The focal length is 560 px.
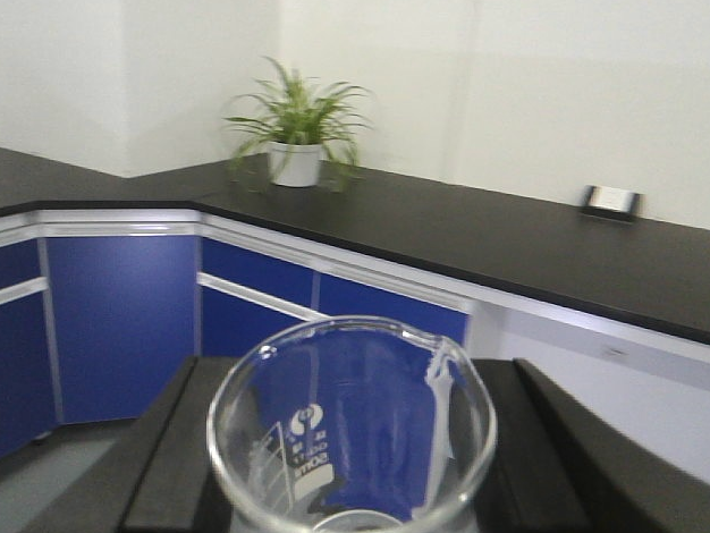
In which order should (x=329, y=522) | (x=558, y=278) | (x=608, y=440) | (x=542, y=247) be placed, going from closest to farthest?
(x=608, y=440) → (x=329, y=522) → (x=558, y=278) → (x=542, y=247)

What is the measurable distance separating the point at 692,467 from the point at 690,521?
158.1cm

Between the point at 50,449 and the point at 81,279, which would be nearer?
the point at 81,279

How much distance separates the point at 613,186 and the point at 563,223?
10.03 inches

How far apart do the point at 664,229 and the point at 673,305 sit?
1.814 feet

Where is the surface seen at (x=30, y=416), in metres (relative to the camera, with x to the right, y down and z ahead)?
(-0.877, 0.406, 1.553)

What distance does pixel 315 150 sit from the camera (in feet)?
5.339

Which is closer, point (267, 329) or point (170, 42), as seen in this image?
point (267, 329)

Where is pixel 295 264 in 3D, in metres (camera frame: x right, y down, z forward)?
(-0.146, -0.005, 1.384)

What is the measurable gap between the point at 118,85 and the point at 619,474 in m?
1.688

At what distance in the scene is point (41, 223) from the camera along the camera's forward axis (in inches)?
55.90

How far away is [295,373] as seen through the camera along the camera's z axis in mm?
117

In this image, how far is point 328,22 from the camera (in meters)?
1.901

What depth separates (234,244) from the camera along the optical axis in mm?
1468

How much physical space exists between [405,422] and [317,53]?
79.05 inches

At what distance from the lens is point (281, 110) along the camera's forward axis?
1.621 m

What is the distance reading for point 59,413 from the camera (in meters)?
1.637

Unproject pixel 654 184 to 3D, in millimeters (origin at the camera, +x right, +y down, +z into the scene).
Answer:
(816, -225, 1537)

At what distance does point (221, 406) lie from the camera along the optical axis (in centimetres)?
9.8

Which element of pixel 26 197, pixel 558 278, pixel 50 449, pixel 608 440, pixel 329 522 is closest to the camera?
pixel 608 440

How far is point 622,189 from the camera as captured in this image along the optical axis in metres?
1.574

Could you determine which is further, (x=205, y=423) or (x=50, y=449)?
(x=50, y=449)

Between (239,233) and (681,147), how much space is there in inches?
46.08
